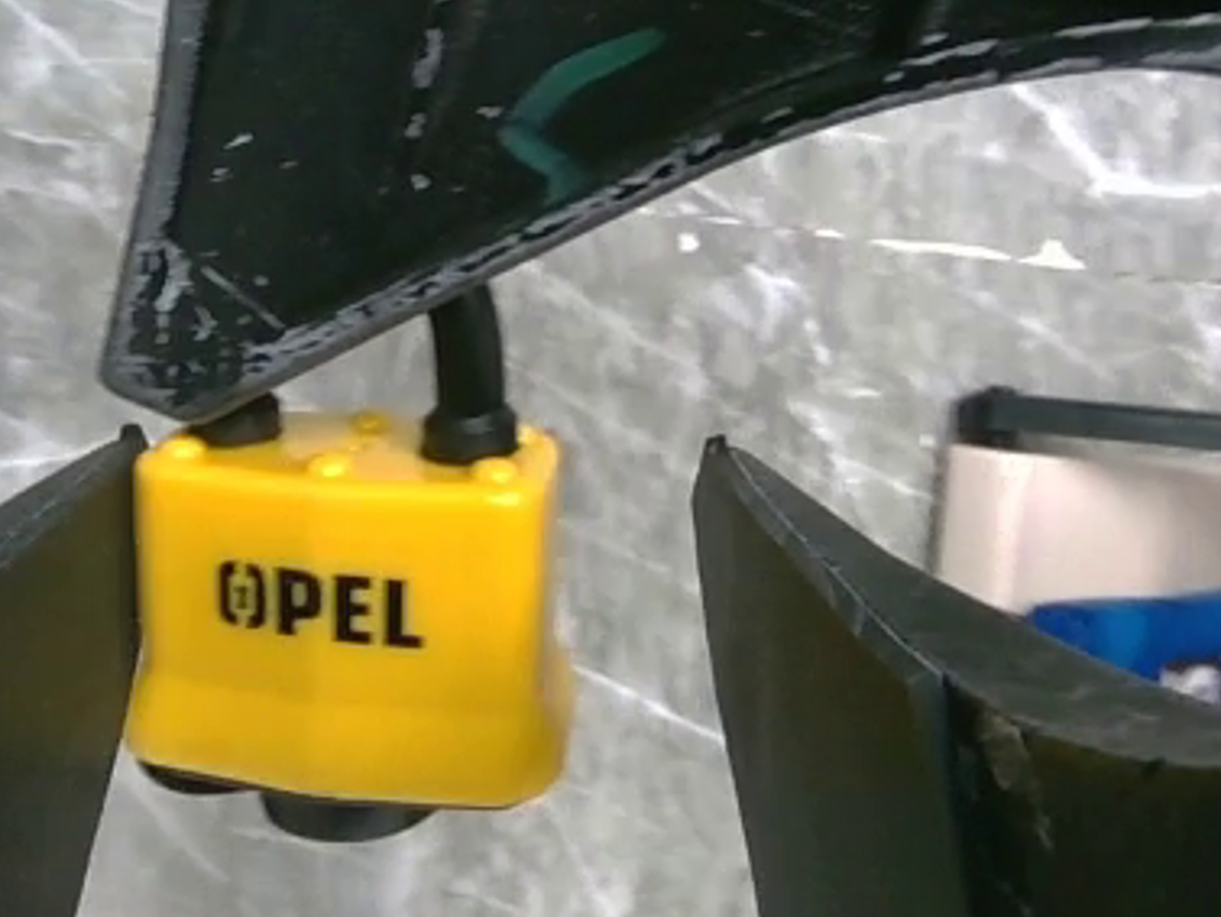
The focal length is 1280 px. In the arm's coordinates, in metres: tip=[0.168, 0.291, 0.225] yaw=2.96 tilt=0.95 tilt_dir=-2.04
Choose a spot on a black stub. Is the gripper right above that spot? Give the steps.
Black stub: pixel (306, 818)
Spot straight below the gripper: (418, 475)
Gap right in the picture ≈ -0.016 m
Gap up in the picture ≈ -0.035 m
Picture right, in the arm's axes = (cos(yaw), sin(yaw)) = (cos(2.96), sin(2.96)) = (-0.984, 0.181)
Picture up, in the arm's axes = (-sin(yaw), cos(yaw)) = (-0.181, -0.984)
Move = gap right * picture right + gap up * picture up = -0.016 * (-0.984, 0.181) + (-0.035) * (-0.181, -0.984) = (0.022, 0.032) m
Target = tip + move = (0.168, 0.291) + (0.022, 0.032) = (0.190, 0.323) m
Distance to move = sqrt(0.022^2 + 0.032^2) = 0.039 m
Lined up (within 0.02 m)? 0.039 >= 0.02, so no
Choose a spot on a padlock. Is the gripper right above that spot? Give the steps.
Padlock: pixel (344, 568)
Spot straight below the gripper: (418, 475)
Gap right in the picture ≈ -0.014 m
Gap up in the picture ≈ -0.008 m
Picture right, in the arm's axes = (cos(yaw), sin(yaw)) = (cos(2.96), sin(2.96)) = (-0.984, 0.181)
Picture up, in the arm's axes = (-sin(yaw), cos(yaw)) = (-0.181, -0.984)
Move = gap right * picture right + gap up * picture up = -0.014 * (-0.984, 0.181) + (-0.008) * (-0.181, -0.984) = (0.015, 0.005) m
Target = tip + move = (0.168, 0.291) + (0.015, 0.005) = (0.183, 0.296) m
Distance to move = sqrt(0.015^2 + 0.005^2) = 0.016 m
Lined up (within 0.02 m)? 0.016 < 0.02, so yes
